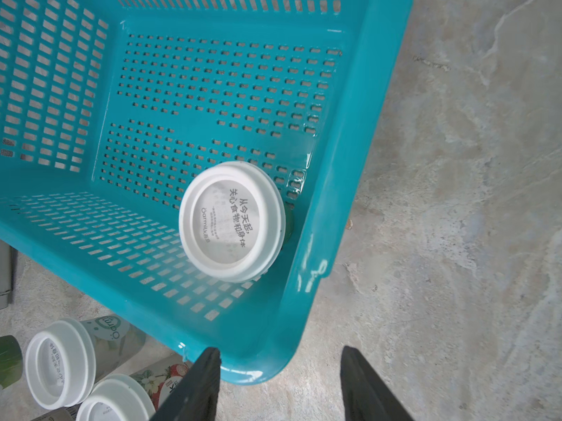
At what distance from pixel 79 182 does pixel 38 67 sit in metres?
0.12

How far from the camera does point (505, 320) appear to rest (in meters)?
0.16

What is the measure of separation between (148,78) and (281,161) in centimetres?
19.5

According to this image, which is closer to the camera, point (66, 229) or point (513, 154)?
point (513, 154)

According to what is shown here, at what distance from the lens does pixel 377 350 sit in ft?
0.61

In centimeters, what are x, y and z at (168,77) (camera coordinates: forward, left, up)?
(27.1, 12.6, 13.9)

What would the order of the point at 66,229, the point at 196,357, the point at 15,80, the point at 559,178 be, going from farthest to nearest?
the point at 15,80 → the point at 66,229 → the point at 559,178 → the point at 196,357

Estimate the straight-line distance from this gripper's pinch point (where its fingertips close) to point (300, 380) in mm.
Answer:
145

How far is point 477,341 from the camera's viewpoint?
0.543 ft

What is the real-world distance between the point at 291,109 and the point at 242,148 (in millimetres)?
59

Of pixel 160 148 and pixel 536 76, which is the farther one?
pixel 160 148

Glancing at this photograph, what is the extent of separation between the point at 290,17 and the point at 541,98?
0.20 m

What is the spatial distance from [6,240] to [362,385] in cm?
26.6

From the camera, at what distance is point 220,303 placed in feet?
0.49

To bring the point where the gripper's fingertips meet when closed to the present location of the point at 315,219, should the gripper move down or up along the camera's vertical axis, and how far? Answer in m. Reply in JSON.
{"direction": "up", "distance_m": 0.051}

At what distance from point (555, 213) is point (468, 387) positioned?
0.414 feet

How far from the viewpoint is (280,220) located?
14.4 centimetres

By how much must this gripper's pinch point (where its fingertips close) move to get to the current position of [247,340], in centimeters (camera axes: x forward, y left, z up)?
(3.1, 1.9, -1.0)

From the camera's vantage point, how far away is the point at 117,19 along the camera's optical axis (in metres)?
0.29

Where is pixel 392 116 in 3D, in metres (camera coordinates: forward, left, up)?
(0.193, -0.090, 0.070)

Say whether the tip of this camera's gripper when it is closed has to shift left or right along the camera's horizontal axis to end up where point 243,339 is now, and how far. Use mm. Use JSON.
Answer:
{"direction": "left", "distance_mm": 21}

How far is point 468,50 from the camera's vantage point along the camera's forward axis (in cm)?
17.8

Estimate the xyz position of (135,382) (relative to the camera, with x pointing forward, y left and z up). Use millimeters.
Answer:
(193, 123, -136)

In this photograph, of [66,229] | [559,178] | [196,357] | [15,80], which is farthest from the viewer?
[15,80]

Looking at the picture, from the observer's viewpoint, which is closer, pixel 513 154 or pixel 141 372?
pixel 513 154

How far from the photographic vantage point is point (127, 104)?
292 millimetres

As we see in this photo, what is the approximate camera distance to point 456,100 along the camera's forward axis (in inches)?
7.05
